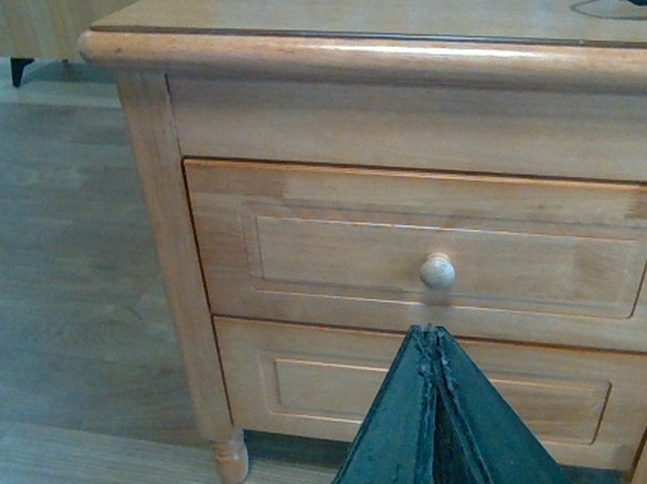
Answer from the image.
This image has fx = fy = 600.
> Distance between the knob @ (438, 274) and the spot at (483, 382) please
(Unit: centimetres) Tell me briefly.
~33.9 cm
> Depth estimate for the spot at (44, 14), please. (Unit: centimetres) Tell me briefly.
Approximately 149.7 cm.
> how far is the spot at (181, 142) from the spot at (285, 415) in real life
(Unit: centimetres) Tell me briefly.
Looks like 28.2 cm.
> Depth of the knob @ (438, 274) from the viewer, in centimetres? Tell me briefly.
Its depth is about 41.7 cm.
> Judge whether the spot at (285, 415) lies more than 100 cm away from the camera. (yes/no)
No.
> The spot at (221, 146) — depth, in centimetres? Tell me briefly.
About 41.5 cm.
